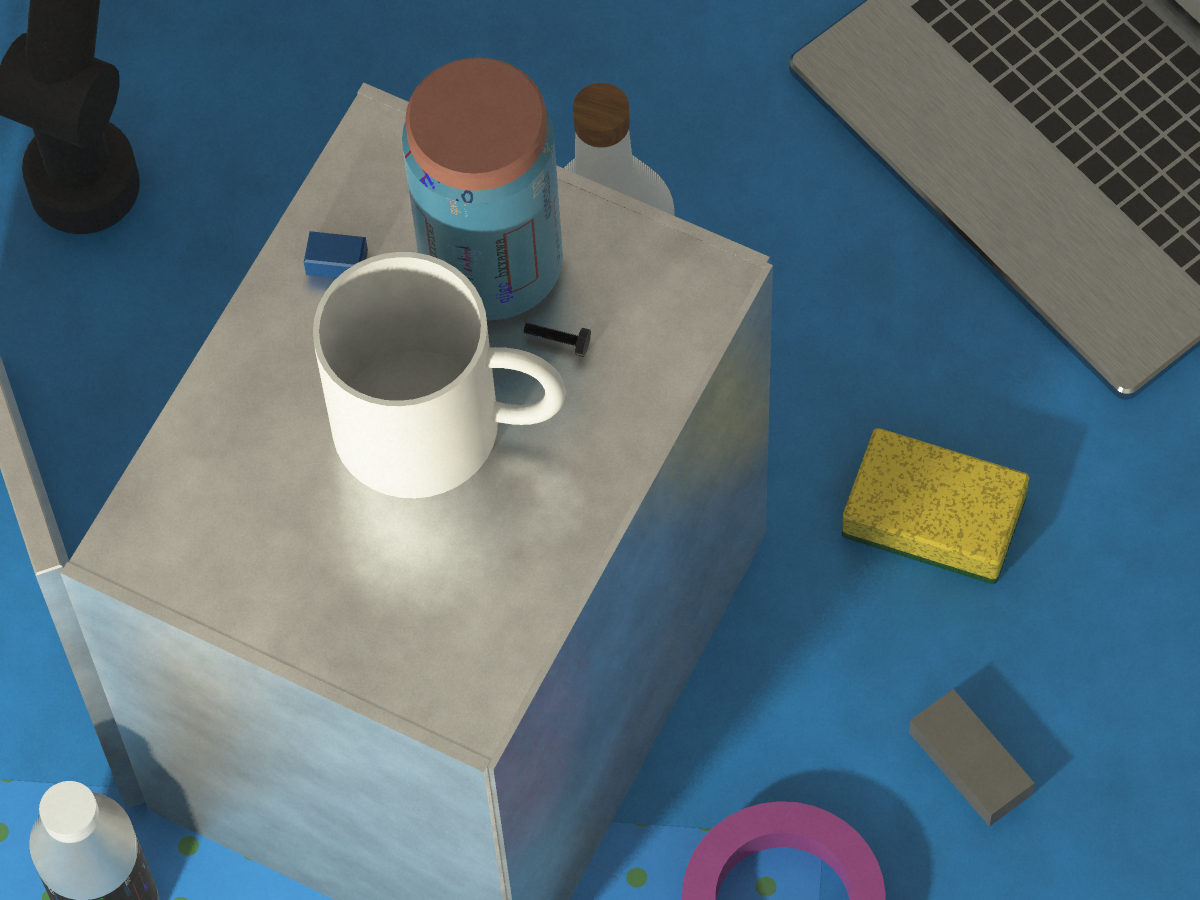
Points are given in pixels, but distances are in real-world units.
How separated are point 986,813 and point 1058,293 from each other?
33.7cm

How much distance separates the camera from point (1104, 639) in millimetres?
2250

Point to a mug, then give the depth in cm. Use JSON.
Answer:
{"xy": [415, 353], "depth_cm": 196.6}

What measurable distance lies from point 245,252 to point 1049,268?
489mm

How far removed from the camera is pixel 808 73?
7.901ft

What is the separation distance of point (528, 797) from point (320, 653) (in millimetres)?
145

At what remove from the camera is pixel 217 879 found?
2.200 meters

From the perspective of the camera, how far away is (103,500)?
2.307 meters

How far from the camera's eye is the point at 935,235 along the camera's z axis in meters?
2.370

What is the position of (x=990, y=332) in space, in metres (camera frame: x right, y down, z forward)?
(0.235, -0.071, 2.339)

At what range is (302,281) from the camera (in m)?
1.991

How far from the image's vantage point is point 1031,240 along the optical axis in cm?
235.3

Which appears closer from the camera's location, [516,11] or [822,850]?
[822,850]

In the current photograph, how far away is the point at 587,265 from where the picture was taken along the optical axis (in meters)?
1.991

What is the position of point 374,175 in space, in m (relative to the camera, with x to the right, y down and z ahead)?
(-0.117, -0.142, 2.017)

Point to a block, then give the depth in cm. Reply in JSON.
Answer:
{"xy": [971, 757], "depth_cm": 220.0}

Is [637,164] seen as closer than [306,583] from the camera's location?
No

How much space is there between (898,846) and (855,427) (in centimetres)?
26.5

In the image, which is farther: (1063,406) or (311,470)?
(1063,406)
